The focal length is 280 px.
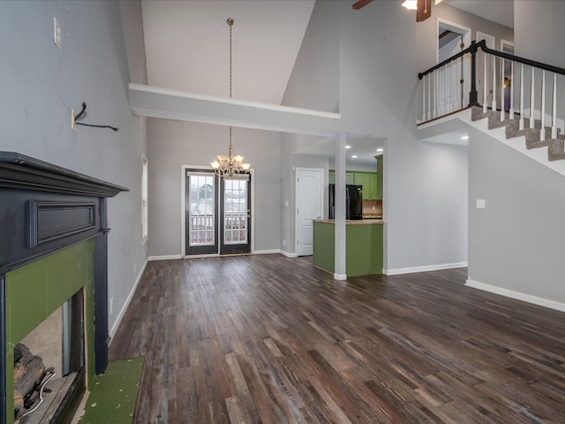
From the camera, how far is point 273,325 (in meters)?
2.81

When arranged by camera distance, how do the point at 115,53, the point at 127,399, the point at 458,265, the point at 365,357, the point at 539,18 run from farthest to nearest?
the point at 458,265 → the point at 539,18 → the point at 115,53 → the point at 365,357 → the point at 127,399

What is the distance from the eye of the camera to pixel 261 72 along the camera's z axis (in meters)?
6.32

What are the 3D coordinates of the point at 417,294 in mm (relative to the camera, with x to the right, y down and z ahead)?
(1858, 1126, 3745)

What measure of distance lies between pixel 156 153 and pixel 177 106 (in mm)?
3153

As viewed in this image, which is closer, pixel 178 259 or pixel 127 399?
pixel 127 399

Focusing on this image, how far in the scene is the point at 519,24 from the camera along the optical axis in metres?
4.14

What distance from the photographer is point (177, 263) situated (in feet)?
19.8

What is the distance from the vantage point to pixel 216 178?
6843mm

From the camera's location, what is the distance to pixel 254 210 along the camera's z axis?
7090 mm

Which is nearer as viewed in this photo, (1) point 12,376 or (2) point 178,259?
(1) point 12,376

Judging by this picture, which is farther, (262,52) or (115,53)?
(262,52)

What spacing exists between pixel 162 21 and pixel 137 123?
2.16 m

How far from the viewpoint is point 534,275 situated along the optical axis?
11.0 ft

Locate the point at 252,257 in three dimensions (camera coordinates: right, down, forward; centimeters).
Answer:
(-71, 108, 665)

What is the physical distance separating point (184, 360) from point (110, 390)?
503 millimetres

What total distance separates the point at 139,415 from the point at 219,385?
47cm

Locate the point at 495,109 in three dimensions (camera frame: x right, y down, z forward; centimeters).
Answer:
(312, -149, 394)

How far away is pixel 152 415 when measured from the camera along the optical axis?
1632 mm

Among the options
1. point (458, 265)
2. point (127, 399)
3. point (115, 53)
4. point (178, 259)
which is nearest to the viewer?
point (127, 399)

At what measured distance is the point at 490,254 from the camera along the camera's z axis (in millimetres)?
3870

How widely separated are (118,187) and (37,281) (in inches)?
36.2

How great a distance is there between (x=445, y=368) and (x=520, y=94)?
4270 mm
